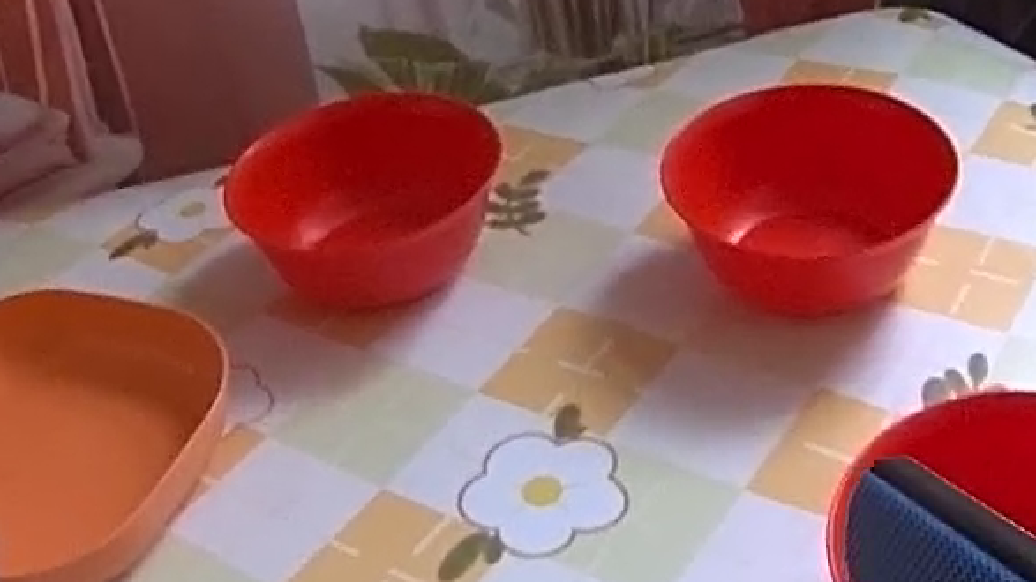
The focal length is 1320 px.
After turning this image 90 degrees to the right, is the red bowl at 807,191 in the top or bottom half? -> bottom
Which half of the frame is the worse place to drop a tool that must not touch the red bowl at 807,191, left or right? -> right
